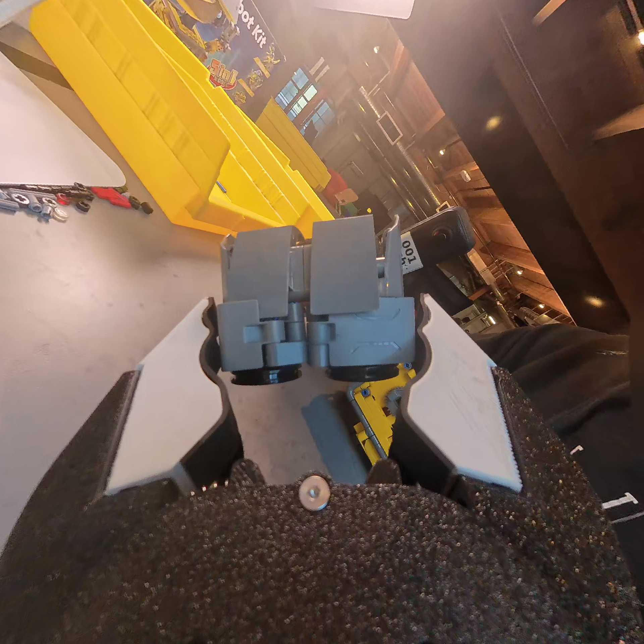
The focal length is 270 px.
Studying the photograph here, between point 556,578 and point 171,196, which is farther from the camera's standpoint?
point 171,196

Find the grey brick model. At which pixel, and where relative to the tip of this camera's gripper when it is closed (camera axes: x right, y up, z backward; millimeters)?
(313, 310), offset (-3, -10, 53)

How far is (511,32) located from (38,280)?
4523mm

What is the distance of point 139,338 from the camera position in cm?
16.9

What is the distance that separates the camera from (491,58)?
2.94m

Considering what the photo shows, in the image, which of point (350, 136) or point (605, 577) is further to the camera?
point (350, 136)

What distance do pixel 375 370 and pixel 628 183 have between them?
4.81 meters

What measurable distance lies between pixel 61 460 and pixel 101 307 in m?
0.13

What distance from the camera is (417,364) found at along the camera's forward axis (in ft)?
0.34

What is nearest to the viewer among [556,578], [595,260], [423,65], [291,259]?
[556,578]

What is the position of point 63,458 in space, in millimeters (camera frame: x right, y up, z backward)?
(-59, -31, -61)

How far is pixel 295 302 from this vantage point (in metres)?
0.11

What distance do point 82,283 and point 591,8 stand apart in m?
4.20

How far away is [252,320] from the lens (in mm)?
101

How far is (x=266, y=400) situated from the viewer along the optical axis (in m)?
0.23

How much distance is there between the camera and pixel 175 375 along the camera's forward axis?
0.08 meters

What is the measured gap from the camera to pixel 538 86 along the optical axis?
299.8 cm

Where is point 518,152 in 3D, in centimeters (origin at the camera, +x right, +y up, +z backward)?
(239.3, 206.3, -328.7)
